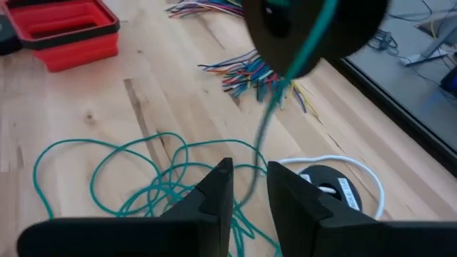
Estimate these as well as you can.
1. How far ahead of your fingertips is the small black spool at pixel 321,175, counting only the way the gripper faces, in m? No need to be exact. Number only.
0.11
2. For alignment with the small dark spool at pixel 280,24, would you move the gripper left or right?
right
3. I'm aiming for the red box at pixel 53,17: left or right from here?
left
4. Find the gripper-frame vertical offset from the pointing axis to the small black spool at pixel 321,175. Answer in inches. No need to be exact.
down: 3
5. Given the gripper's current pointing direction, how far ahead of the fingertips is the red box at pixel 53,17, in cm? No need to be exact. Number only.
28
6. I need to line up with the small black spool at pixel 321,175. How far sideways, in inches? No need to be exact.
right: 3
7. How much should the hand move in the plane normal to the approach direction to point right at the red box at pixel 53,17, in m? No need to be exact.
left: 0.28, up: 0.09
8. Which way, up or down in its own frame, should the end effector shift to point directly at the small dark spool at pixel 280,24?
up
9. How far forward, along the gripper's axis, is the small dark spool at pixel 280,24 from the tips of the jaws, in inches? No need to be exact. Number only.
1
